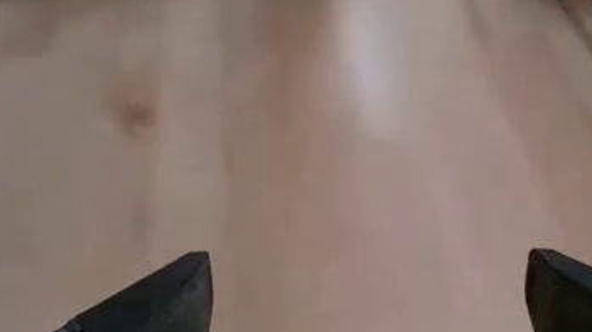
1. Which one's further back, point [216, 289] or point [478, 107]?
Point [478, 107].
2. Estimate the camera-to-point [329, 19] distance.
43.3 cm.
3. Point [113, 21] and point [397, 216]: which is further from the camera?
Point [113, 21].
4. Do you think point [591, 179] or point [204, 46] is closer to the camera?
Point [591, 179].
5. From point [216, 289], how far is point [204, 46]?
20.8 cm.
